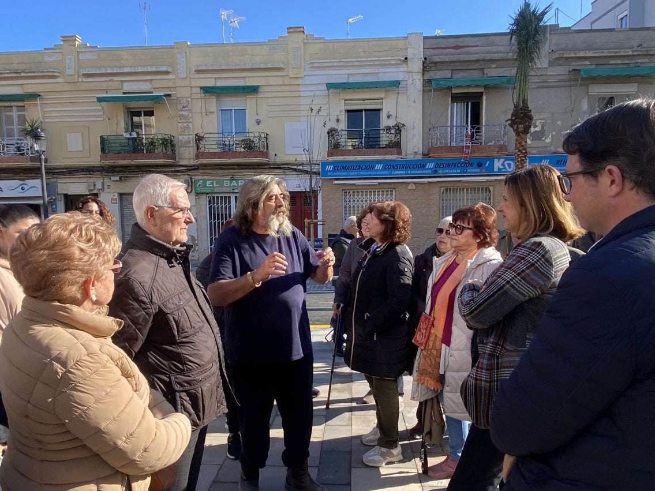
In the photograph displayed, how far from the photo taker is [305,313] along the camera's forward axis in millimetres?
2670

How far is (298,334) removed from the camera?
8.21ft

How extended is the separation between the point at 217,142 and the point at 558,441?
54.4 ft

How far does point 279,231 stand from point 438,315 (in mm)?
1138

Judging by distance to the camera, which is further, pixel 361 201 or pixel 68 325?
pixel 361 201

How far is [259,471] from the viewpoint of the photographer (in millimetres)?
2802

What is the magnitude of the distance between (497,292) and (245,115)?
16197 millimetres

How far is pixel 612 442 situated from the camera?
962mm

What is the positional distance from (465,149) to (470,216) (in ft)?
45.1

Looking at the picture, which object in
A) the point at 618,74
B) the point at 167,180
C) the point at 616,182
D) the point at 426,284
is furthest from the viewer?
the point at 618,74

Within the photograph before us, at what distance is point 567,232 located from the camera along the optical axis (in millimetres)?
1760

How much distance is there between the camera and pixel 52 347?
47.4 inches

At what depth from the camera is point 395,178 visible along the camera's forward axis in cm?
1585

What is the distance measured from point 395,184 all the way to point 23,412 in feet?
50.6

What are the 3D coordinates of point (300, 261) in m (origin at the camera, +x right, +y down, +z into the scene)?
(-0.18, 0.11, 2.71)

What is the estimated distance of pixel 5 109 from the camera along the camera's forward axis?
53.9 feet

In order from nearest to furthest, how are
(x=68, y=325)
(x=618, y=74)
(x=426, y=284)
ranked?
(x=68, y=325), (x=426, y=284), (x=618, y=74)

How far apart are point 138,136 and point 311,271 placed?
15.6 metres

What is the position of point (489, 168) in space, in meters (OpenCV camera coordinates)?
(6.02, -2.87, 15.42)

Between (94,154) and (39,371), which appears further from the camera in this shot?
(94,154)

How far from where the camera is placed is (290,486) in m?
2.59

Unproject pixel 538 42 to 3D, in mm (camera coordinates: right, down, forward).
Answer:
(6977, -6727, 13763)

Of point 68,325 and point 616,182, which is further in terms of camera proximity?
point 68,325
